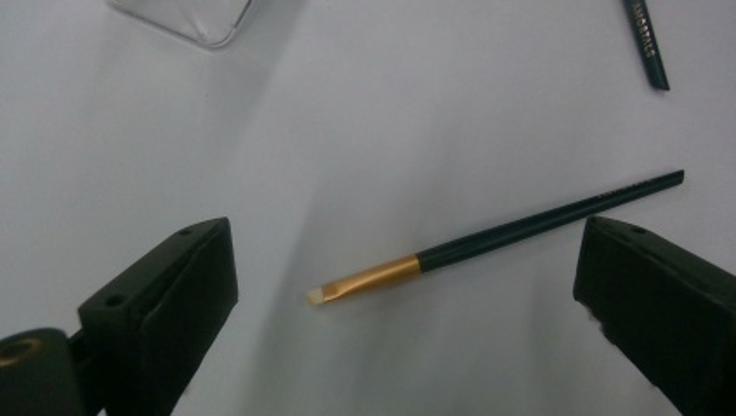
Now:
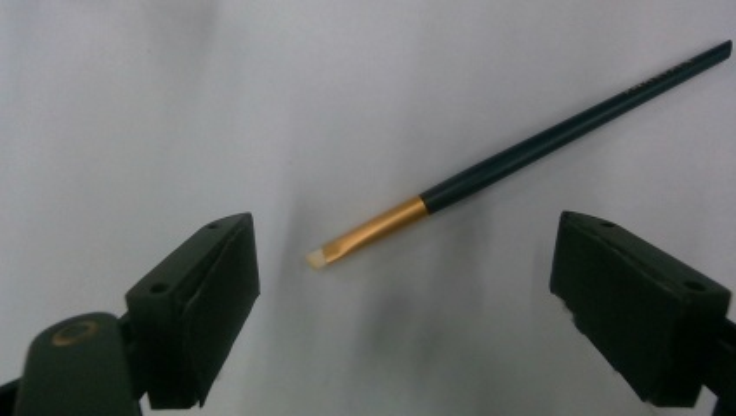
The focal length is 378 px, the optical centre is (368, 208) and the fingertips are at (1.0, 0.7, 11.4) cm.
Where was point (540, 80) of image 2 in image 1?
[530, 175]
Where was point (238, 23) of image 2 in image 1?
[288, 88]
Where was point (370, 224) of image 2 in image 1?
[368, 273]
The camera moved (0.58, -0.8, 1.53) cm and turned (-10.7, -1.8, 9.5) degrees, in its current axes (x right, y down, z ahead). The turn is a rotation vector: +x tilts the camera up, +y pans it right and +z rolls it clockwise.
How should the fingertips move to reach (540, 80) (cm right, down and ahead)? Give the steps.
In image 1: (530, 175)
Lens distortion: small
Corrected for the turn = (530, 175) rotated by (10.7, 1.8, -9.5) degrees = (537, 72)
Disparity in y = 72 - 80 = -8 px, too small to triangulate
Depth ≈ 12.2 cm
Right of the camera = (x - centre x) * depth / focal length = (540 - 368) * 12.2 / 378 = 5.6 cm
Down from the camera = (y - centre y) * depth / focal length = (80 - 208) * 12.2 / 378 = -4.1 cm
From the fingertips = (right, down, depth) - fingertips = (5.6, -4.1, 12.2) - (1.0, 0.7, 11.4) = (4.6, -4.8, 0.8) cm
If I closed now, would that point be between the fingertips? no
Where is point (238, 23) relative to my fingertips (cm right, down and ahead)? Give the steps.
In image 1: (288, 88)
Lens distortion: small
Corrected for the turn = (288, 88) rotated by (10.7, 1.8, -9.5) degrees = (268, 22)
Disparity in x = 268 - 238 = 30 px
Pixels from centre = 268 - 368 = -100 px
Depth = (focal length * move right - pixels from centre * move ahead) / disparity = (378 * 0.58 - (-100) * 1.53) / 30 = (219.24 - (-153)) / 30 = 372.24 / 30 = 12.4 cm
Right of the camera = (x - centre x) * depth / focal length = (238 - 368) * 12.4 / 378 = -4.3 cm
Down from the camera = (y - centre y) * depth / focal length = (23 - 208) * 12.4 / 378 = -6.1 cm
From the fingertips = (right, down, depth) - fingertips = (-4.3, -6.1, 12.4) - (1.0, 0.7, 11.4) = (-5.3, -6.8, 1.0) cm
If I closed now, would that point be between the fingertips? no
